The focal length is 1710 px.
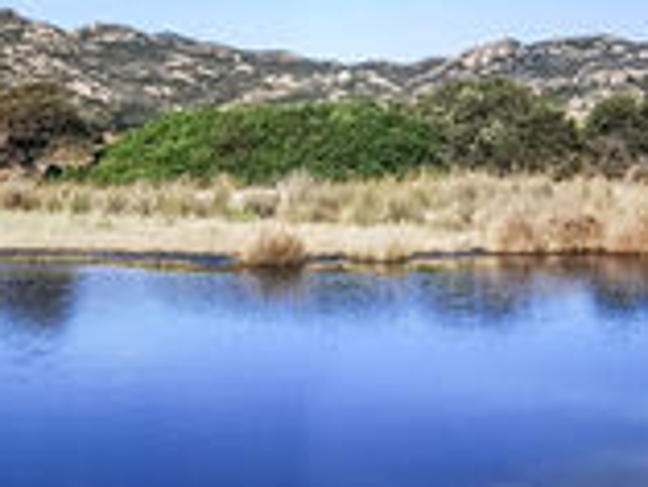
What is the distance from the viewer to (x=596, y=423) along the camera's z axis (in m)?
18.7

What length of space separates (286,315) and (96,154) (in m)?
46.2

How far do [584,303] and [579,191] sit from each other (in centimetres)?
1633

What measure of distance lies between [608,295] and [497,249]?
8295 millimetres

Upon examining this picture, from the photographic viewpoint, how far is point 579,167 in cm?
5935

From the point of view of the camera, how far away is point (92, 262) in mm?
40806

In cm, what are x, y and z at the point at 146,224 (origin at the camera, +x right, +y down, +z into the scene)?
(-414, -45, 4566)

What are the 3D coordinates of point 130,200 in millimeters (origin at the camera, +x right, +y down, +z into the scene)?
(-5025, -1187, 50663)

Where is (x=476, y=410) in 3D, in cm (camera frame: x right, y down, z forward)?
(173, 191, 1982)

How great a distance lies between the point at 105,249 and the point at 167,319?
514 inches

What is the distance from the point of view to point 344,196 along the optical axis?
4775cm

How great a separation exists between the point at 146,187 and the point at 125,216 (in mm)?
5214

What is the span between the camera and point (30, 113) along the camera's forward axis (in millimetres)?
76804

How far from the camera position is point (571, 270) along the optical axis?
118 ft

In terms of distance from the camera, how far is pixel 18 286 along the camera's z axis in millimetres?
35542

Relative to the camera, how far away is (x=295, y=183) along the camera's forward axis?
5102 centimetres

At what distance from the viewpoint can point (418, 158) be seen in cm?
6110
